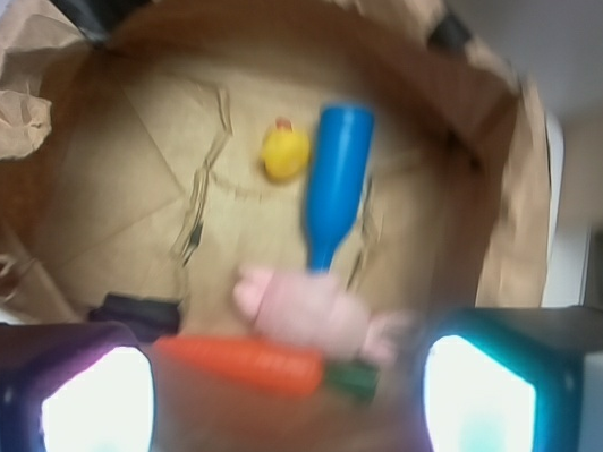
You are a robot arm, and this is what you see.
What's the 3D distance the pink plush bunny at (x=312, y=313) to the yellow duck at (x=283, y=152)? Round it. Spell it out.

Four inches.

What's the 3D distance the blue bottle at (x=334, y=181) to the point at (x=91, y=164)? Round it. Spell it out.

Six inches.

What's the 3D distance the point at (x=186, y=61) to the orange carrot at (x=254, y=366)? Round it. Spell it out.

Seven inches.

